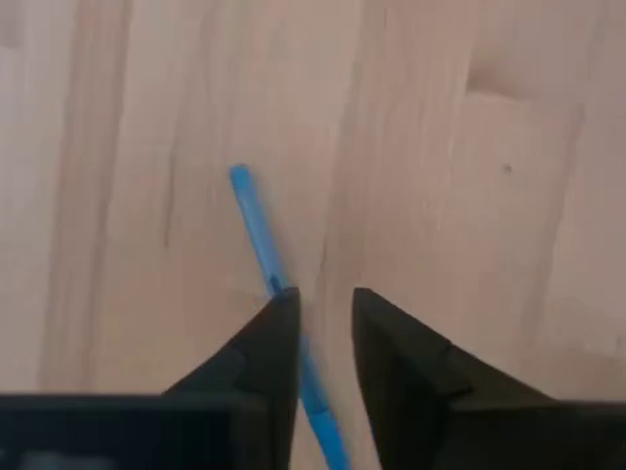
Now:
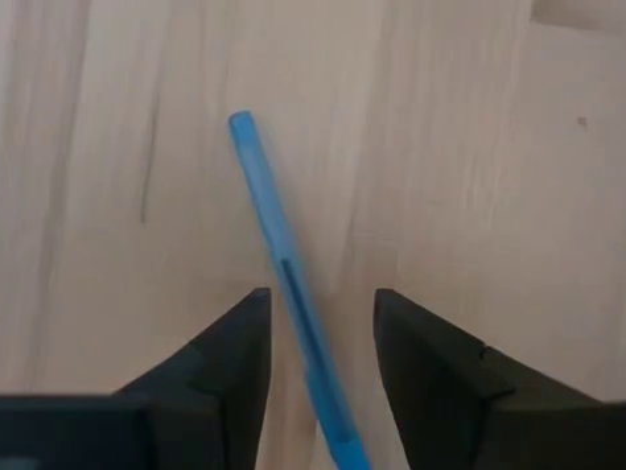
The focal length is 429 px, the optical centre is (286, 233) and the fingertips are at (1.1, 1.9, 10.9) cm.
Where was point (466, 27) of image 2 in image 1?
[415, 97]
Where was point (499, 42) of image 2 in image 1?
[442, 109]
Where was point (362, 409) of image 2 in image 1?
[332, 388]
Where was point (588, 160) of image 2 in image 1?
[512, 198]
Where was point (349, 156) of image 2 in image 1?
[321, 196]
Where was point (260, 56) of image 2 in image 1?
[252, 121]
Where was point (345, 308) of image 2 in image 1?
[321, 313]
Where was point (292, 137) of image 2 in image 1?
[277, 183]
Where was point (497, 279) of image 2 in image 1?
[438, 291]
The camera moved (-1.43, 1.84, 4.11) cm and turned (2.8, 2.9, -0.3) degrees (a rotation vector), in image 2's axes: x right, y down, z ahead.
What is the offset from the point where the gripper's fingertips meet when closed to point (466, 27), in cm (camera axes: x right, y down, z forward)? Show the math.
In image 1: (415, 97)
Lens distortion: small
With the camera's turn undone = (415, 97) rotated by (-2.8, -2.9, 0.3) degrees = (391, 122)
Parallax in y = 122 - 27 = 95 px
Pixels from centre = 122 - 233 = -111 px
Depth = (focal length * move down - pixels from centre * move ahead) / parallax = (429 * 1.84 - (-111) * 4.11) / 95 = (789.36 - (-456.21)) / 95 = 1245.57 / 95 = 13.1 cm
Right of the camera ≈ 5.6 cm
Down from the camera ≈ -6.4 cm
From the fingertips = (right, down, depth) - fingertips = (5.6, -6.4, 13.1) - (1.1, 1.9, 10.9) = (4.5, -8.3, 2.2) cm
Between the fingers? no
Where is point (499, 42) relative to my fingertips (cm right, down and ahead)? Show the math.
In image 1: (442, 109)
Lens distortion: small
With the camera's turn undone = (442, 109) rotated by (-2.8, -2.9, 0.3) degrees = (417, 134)
Parallax in y = 134 - 42 = 92 px
Pixels from centre = 134 - 233 = -99 px
Depth = (focal length * move down - pixels from centre * move ahead) / parallax = (429 * 1.84 - (-99) * 4.11) / 92 = (789.36 - (-406.89)) / 92 = 1196.25 / 92 = 13.0 cm
Right of the camera = (x - centre x) * depth / focal length = (499 - 286) * 13.0 / 429 = 6.5 cm
Down from the camera = (y - centre y) * depth / focal length = (42 - 233) * 13.0 / 429 = -5.8 cm
From the fingertips = (right, down, depth) - fingertips = (6.5, -5.8, 13.0) - (1.1, 1.9, 10.9) = (5.4, -7.7, 2.1) cm
Between the fingers? no
